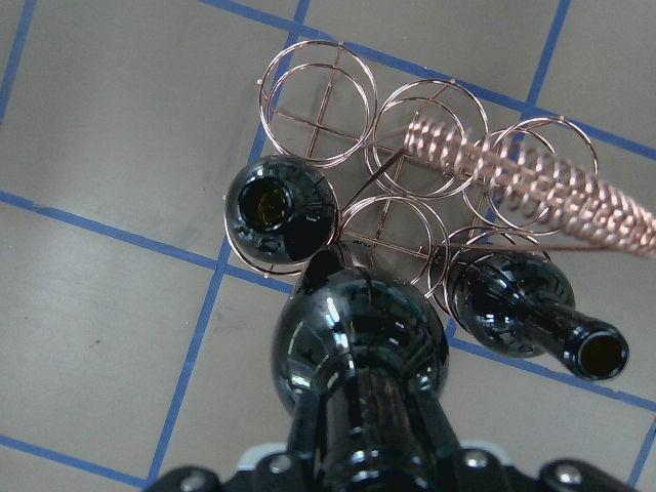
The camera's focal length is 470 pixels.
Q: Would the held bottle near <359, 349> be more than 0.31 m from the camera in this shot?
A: No
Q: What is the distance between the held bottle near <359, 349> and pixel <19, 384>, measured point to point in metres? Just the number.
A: 0.458
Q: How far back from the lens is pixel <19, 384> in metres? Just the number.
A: 0.473
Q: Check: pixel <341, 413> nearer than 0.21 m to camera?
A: Yes
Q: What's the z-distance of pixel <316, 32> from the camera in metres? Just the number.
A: 0.445
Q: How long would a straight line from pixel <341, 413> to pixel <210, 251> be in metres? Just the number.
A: 0.358
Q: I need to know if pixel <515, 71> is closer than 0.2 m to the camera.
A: No
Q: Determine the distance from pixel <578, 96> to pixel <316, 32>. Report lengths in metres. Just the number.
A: 0.259
